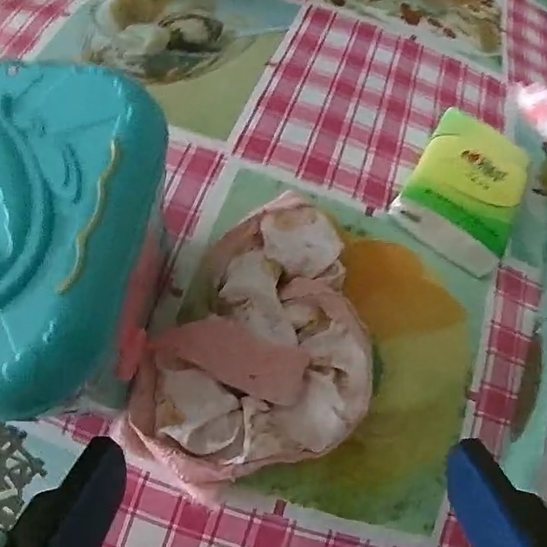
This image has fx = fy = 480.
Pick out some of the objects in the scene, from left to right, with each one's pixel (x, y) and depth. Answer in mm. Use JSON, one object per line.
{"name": "pink crumpled cloth", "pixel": [279, 371], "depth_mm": 147}
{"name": "green tissue pack", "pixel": [461, 198], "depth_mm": 173}

